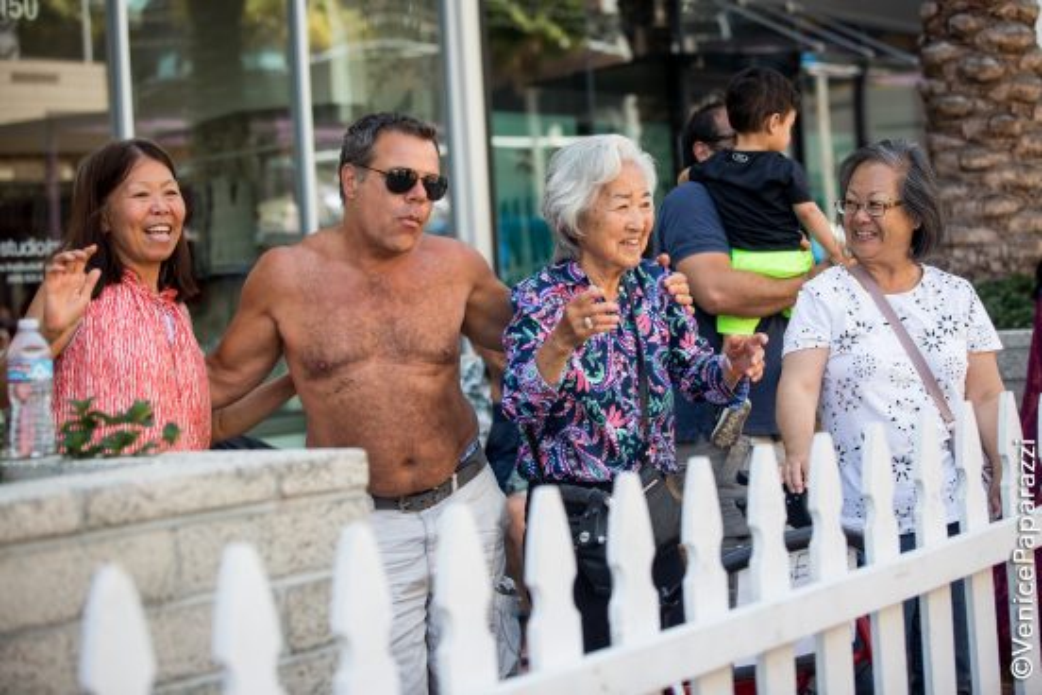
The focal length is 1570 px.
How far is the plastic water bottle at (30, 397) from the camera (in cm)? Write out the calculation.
Endpoints: (30, 318), (29, 459)
Real size ≈ 27.9 cm
Apparent size = √((30 - 29)² + (459 - 318)²) = 141 px
Distance from the camera = focal length × real size / apparent size = 1570 × 27.9 / 141 = 310.7 cm
